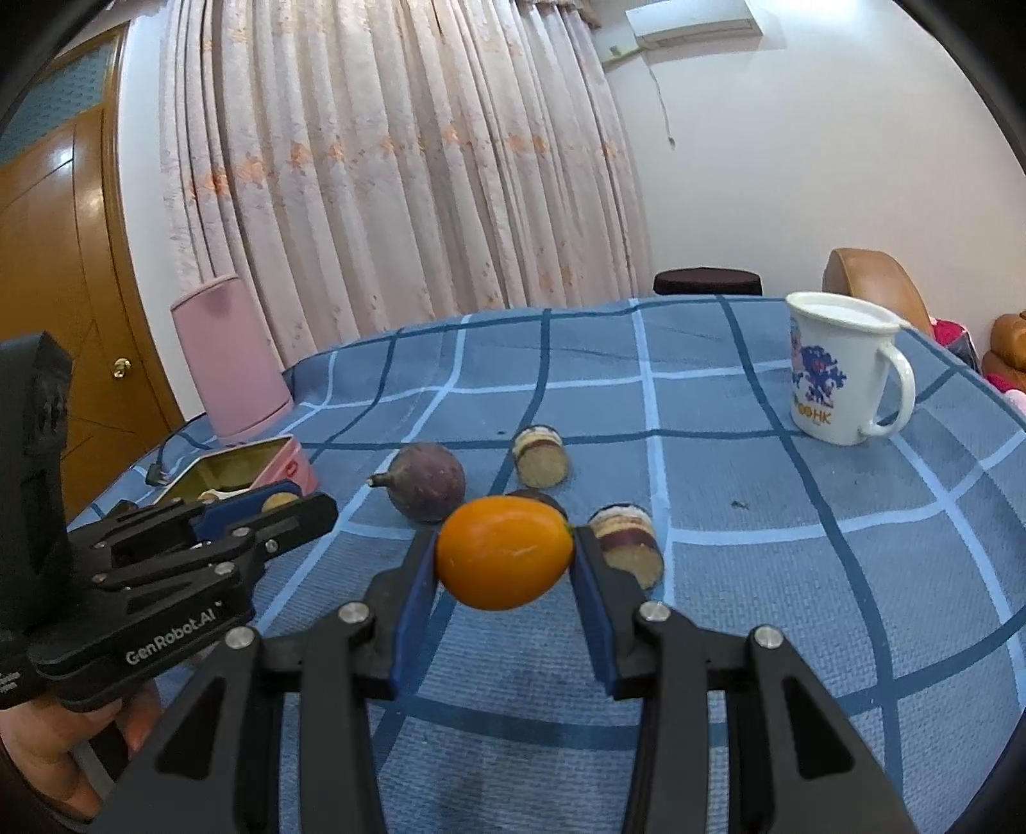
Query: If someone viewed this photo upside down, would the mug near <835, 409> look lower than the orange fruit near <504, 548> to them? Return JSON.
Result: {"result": "yes"}
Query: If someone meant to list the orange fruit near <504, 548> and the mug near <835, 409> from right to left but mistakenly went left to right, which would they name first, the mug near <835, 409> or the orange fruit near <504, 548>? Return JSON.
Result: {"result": "the orange fruit"}
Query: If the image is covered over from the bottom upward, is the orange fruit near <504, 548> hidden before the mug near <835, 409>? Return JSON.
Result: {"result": "yes"}
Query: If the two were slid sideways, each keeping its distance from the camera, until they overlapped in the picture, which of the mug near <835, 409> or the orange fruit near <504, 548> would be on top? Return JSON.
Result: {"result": "the orange fruit"}
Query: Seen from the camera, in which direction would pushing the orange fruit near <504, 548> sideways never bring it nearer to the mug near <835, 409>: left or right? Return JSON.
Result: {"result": "left"}
